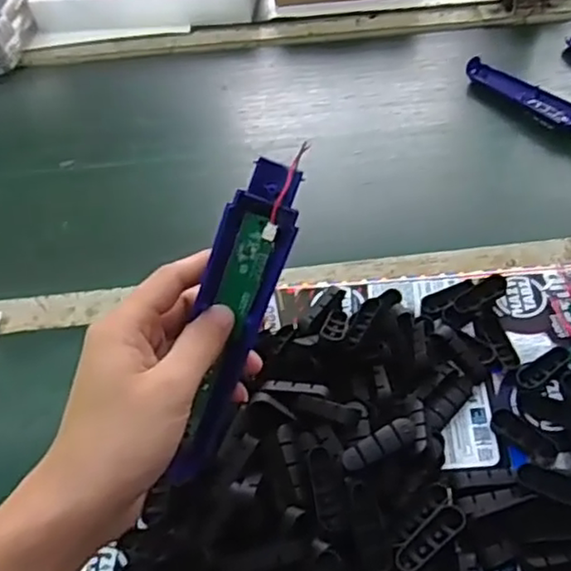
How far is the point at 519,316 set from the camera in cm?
48.9

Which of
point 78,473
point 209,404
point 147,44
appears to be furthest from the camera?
point 147,44

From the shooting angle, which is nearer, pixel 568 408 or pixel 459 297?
pixel 568 408

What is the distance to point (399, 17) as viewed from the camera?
0.85 meters

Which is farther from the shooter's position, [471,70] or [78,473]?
[471,70]

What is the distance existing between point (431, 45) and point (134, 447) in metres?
0.68

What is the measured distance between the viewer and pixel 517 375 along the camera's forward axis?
0.44 metres

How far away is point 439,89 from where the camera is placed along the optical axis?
728 millimetres

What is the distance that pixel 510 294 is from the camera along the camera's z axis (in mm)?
501

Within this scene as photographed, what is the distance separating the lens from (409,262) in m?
0.55

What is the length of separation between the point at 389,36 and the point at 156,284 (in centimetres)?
61.9

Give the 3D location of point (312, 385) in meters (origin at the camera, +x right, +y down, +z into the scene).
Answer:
(0.020, 0.065, 0.436)

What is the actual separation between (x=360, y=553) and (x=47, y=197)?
1.596 ft

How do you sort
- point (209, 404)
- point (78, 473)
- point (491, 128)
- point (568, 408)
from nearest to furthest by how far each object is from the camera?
point (78, 473)
point (209, 404)
point (568, 408)
point (491, 128)

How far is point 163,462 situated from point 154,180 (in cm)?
42.4

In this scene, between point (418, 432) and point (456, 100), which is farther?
point (456, 100)

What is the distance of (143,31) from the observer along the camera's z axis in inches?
34.76

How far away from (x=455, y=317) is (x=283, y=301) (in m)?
0.14

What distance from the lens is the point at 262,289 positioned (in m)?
0.36

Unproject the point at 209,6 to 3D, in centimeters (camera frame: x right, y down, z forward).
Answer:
(-9.9, -37.5, 86.4)

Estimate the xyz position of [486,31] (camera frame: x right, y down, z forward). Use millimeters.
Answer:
(275, -347, 832)

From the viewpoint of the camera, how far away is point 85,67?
858mm

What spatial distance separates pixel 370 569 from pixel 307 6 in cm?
74.7
